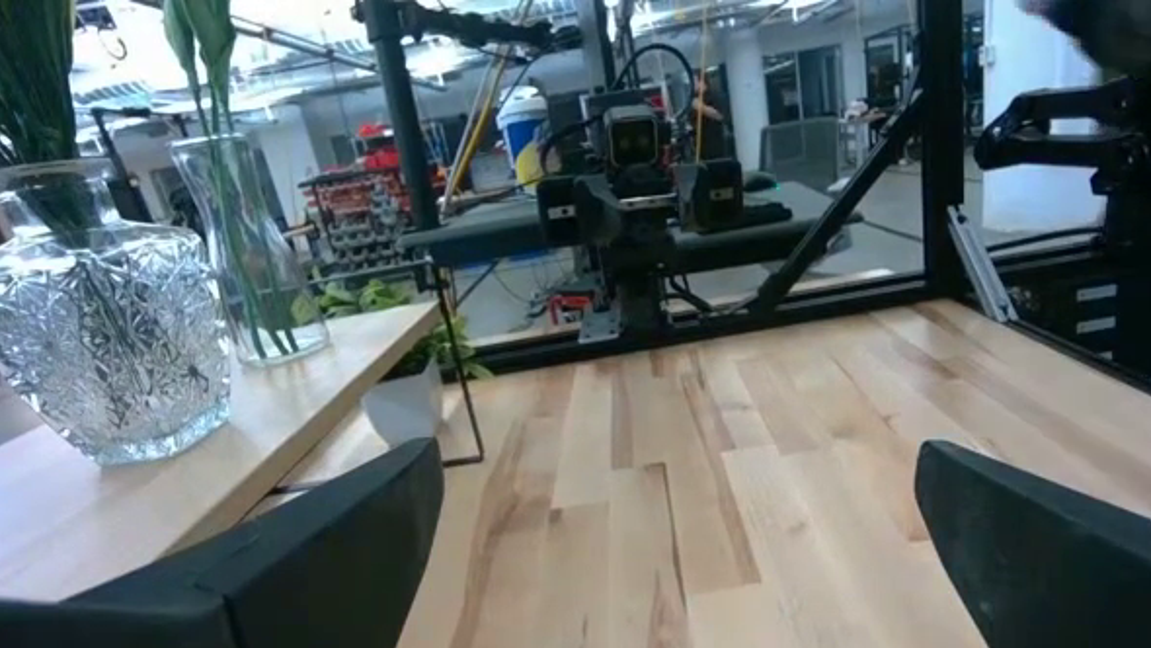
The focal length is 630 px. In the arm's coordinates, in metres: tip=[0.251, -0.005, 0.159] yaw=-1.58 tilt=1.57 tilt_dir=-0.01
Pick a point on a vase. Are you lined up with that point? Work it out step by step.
Vase: pixel (110, 328)
Spot straight below the gripper: below the image
Gap right in the image ≈ -0.224 m
Gap up in the image ≈ 0.149 m
Image right, in the arm's axes = (cos(yaw), sin(yaw)) = (cos(-1.58), sin(-1.58)) = (-0.009, -1.000)
Image up, in the arm's axes = (-sin(yaw), cos(yaw)) = (1.000, -0.009)
Move = gap right · image right + gap up · image up = -0.224 · (-0.009, -1.000) + 0.149 · (1.000, -0.009) = (0.151, 0.223) m
Target = tip + move = (0.251, -0.005) + (0.151, 0.223) = (0.402, 0.218) m
Distance to move = √(0.151² + 0.223²) = 0.269 m
Lined up (within 0.02 m)? 0.269 ≥ 0.02, so no
